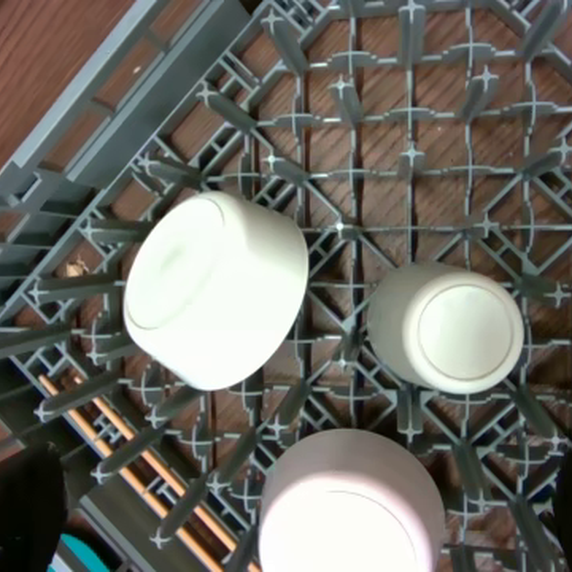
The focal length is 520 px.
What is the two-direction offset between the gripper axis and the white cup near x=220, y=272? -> Left by 1.8 inches and down by 1.3 inches.
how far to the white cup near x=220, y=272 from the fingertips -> Approximately 7.0 inches.
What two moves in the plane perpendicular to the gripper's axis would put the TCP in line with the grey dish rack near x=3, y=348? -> Left by 8.7 inches and down by 4.9 inches.
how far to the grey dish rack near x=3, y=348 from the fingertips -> Approximately 13.8 inches.
